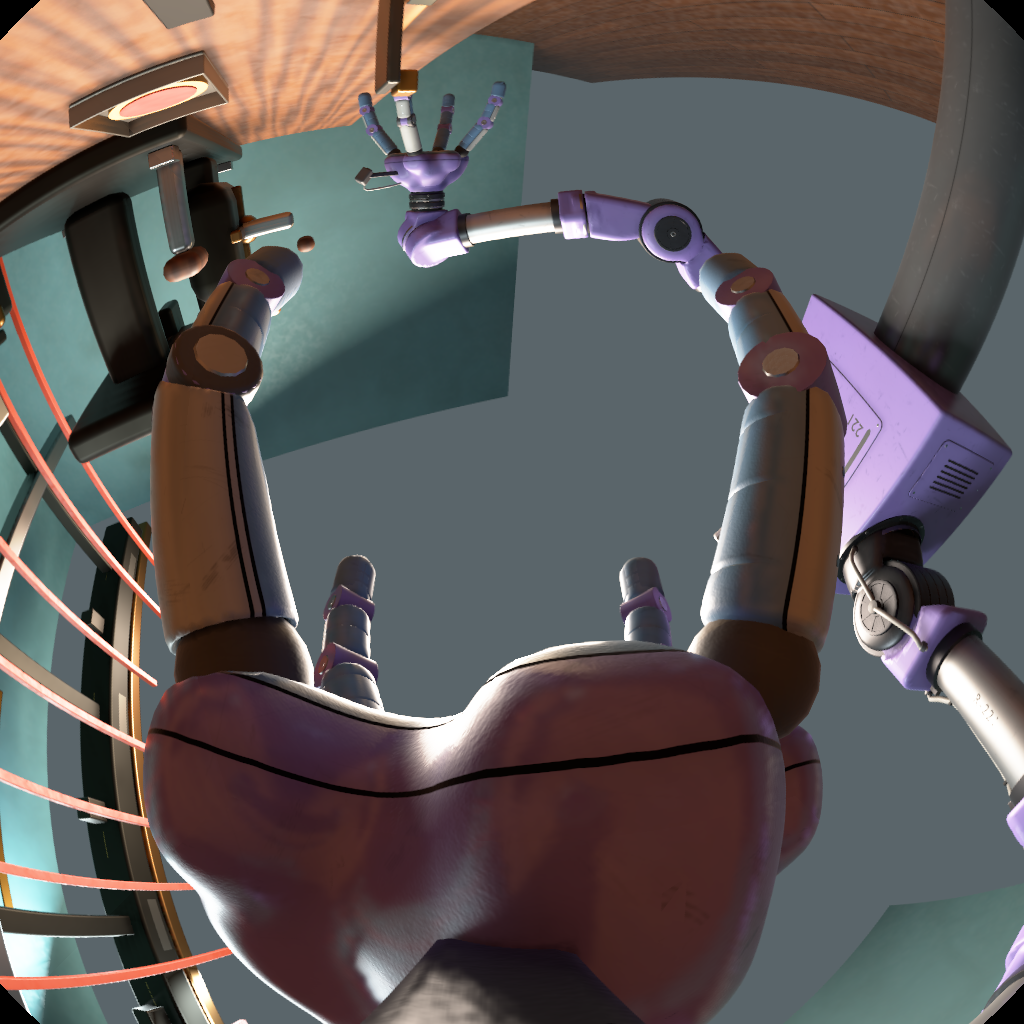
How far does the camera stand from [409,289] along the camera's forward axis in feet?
8.664

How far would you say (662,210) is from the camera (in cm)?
47.9

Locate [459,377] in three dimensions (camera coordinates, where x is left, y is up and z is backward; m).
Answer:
(0.440, 1.128, -3.379)

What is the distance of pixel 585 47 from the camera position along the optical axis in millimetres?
1513

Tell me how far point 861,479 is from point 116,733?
2.176 metres

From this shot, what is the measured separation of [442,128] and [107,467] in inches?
138.28

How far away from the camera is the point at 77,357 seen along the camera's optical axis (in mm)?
1592

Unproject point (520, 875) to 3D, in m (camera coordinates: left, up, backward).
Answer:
(-0.001, -0.026, -0.022)

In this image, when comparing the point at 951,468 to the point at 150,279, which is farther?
the point at 150,279

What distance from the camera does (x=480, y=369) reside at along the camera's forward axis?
3417 mm

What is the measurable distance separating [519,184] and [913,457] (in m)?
3.111

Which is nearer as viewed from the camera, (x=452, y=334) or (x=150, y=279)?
(x=150, y=279)

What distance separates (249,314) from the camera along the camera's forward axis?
8.1 centimetres

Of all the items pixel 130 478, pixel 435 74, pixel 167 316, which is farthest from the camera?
pixel 130 478

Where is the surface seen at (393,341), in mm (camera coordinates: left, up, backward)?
(885, 1274, -2876)

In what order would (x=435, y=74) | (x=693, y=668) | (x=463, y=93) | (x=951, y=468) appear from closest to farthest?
(x=693, y=668) → (x=951, y=468) → (x=435, y=74) → (x=463, y=93)

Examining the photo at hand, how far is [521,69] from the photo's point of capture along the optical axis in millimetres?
1678

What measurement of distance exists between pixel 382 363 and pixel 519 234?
8.793 feet

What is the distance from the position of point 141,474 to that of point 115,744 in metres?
2.229

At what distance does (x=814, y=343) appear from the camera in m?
0.066

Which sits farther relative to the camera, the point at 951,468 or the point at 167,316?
the point at 167,316

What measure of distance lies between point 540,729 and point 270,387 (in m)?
3.277

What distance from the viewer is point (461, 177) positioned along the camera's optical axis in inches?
85.84
